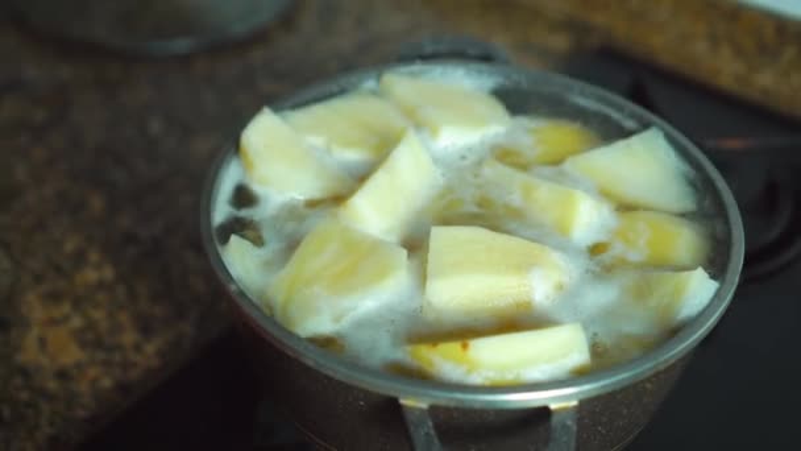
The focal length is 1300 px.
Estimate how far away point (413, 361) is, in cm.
52.7
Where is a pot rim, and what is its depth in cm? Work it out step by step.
Pixel: (493, 393)
Opposite edges: (228, 286), (738, 278)
Span in the image = sqrt((738 - 228)^2 + (286 - 278)^2) = 510 px
Real span ≈ 19.8 cm
Distance = focal length * real span / span in the image = 1300 * 19.8 / 510 = 50.5 cm
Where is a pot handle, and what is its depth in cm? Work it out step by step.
Pixel: (452, 50)
Opposite edges: (401, 49), (505, 50)
Span in the image = sqrt((505 - 401)^2 + (50 - 49)^2) = 104 px
Real span ≈ 5.9 cm
Distance = focal length * real span / span in the image = 1300 * 5.9 / 104 = 73.8 cm
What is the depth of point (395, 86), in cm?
67.5
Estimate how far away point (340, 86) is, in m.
0.673
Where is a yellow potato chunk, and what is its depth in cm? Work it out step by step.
Pixel: (506, 356)
Opposite edges: (411, 359), (588, 350)
Span in the image = sqrt((588 - 411)^2 + (359 - 350)^2) = 177 px
Real span ≈ 7.0 cm
Distance = focal length * real span / span in the image = 1300 * 7.0 / 177 = 51.4 cm
